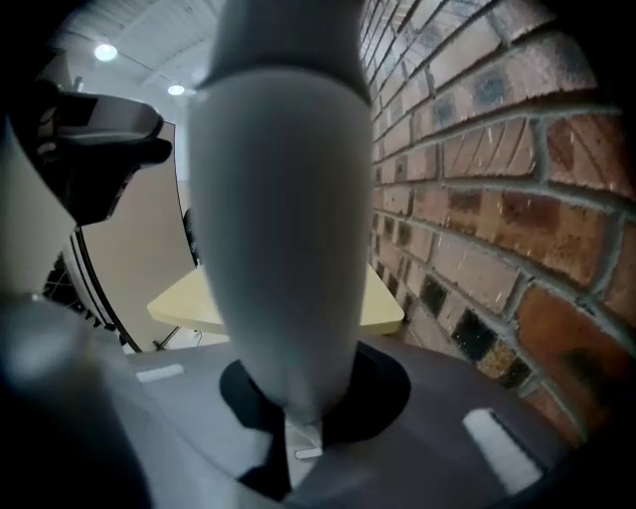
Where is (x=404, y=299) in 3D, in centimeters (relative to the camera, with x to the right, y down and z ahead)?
(15.7, 9.2, 25.0)

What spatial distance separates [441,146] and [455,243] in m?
0.12

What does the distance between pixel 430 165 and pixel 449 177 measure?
4.0cm

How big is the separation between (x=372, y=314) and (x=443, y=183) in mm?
235

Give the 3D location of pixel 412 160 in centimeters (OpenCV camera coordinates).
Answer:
(14.6, -14.4, 19.4)

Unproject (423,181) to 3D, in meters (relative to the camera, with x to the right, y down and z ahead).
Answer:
(0.149, -0.101, 0.180)

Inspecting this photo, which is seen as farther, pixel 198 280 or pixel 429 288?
pixel 198 280

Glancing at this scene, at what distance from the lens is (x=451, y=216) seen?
13.8cm

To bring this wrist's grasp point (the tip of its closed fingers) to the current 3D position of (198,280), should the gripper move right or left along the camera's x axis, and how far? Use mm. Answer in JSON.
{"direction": "left", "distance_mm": 365}

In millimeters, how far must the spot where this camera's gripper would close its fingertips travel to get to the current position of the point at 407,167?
269

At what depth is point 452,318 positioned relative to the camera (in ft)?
0.44

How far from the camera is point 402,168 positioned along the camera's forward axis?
8.94 inches

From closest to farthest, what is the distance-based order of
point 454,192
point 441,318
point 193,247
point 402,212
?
point 454,192, point 441,318, point 402,212, point 193,247

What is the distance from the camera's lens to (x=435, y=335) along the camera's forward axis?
0.523ft

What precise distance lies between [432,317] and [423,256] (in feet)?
0.29

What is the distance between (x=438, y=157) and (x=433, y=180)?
0.101 feet

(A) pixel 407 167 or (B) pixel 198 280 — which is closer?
(A) pixel 407 167

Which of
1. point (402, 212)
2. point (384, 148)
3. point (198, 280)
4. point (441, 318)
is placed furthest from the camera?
point (198, 280)

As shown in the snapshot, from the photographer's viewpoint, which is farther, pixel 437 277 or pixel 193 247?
pixel 193 247

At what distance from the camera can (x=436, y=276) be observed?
0.17 meters

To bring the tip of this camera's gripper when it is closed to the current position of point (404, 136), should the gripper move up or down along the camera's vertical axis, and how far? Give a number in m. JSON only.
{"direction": "up", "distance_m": 0.249}

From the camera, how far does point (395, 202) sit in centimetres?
27.4

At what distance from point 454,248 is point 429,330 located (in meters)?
0.12

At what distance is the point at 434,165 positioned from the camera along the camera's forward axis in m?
0.15

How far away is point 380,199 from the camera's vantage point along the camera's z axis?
0.35 metres

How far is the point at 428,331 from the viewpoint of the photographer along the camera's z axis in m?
0.17

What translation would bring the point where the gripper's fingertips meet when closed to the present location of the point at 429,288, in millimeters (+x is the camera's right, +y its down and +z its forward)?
(163, 1, 76)
